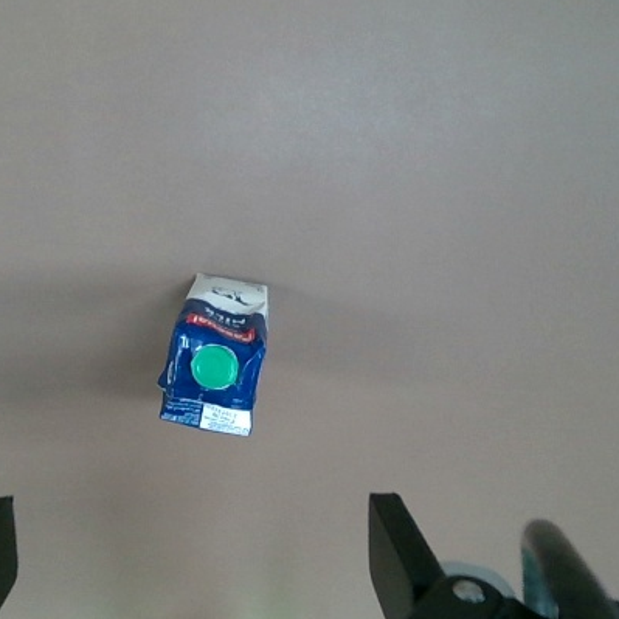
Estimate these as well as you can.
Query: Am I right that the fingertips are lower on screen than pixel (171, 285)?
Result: Yes.
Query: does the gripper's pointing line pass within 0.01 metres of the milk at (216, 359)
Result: No
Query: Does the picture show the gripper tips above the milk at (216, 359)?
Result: No.
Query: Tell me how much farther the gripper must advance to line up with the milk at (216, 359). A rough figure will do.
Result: The milk at (216, 359): 27 centimetres.
